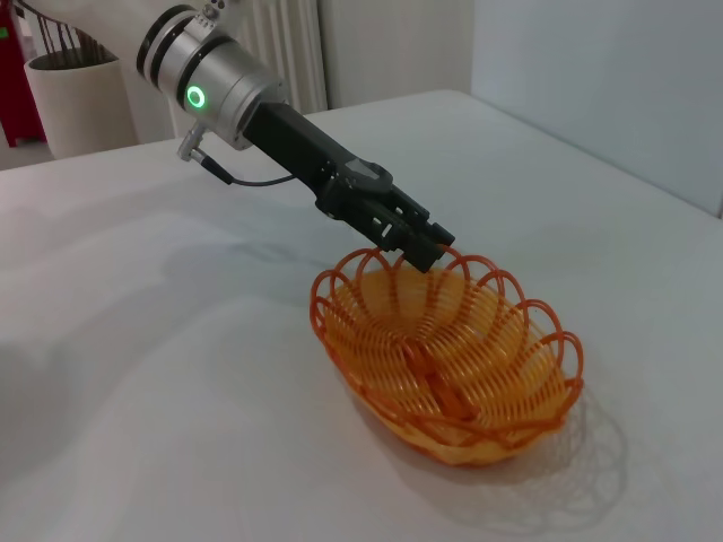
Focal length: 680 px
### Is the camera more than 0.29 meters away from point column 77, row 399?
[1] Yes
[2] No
[1] Yes

